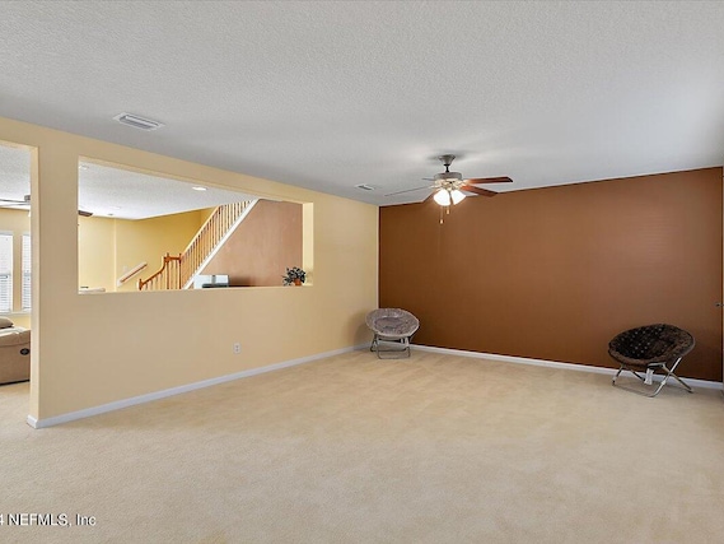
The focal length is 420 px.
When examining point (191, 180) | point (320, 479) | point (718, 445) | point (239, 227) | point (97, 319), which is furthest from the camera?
point (239, 227)

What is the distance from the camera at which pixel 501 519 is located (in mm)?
2210

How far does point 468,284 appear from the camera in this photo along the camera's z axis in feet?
21.0

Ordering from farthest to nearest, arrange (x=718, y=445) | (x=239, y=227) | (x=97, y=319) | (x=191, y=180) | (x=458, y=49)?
(x=239, y=227)
(x=191, y=180)
(x=97, y=319)
(x=718, y=445)
(x=458, y=49)

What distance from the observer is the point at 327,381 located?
194 inches

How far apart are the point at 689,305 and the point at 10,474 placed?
20.8 feet

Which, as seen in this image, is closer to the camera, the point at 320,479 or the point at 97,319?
the point at 320,479

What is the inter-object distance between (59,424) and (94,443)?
66 cm

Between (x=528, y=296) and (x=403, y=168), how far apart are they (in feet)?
8.57

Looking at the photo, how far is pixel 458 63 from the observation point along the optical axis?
236 cm

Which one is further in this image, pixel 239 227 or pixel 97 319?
pixel 239 227

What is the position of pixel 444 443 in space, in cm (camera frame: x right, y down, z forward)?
(62, 128, 316)

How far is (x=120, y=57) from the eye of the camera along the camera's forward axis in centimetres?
232

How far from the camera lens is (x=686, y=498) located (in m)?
2.40

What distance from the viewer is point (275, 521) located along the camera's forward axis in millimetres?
2196

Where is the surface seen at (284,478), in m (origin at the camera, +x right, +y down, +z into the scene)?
(-0.48, 1.28, 2.64)

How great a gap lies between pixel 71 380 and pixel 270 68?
123 inches

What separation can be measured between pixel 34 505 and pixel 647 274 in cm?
599

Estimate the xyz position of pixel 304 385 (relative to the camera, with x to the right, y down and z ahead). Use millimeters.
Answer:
(-638, 1264, 4745)

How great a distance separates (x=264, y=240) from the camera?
7.52m

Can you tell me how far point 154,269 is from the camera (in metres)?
9.69

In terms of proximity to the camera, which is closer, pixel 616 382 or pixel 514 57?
pixel 514 57

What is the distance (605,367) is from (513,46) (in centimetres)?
454
